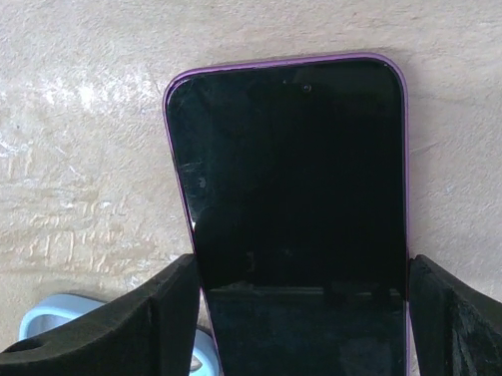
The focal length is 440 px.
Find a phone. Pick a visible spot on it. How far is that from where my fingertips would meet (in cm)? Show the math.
Where the fingertips would meet: at (305, 263), depth: about 15.0 cm
Phone: at (285, 128), depth: about 12.8 cm
Ahead = object depth - fingertip depth = 12.8 - 15.0 = -2.2 cm
Right of the fingertips: about -0.6 cm
Down from the fingertips: about -4.2 cm
Total distance = sqrt(ahead^2 + right^2 + down^2) = sqrt((-2.2)^2 + (-0.6)^2 + (-4.2)^2) = 4.8 cm
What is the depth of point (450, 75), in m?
0.13
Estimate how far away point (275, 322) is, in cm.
15.2
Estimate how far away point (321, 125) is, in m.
0.13
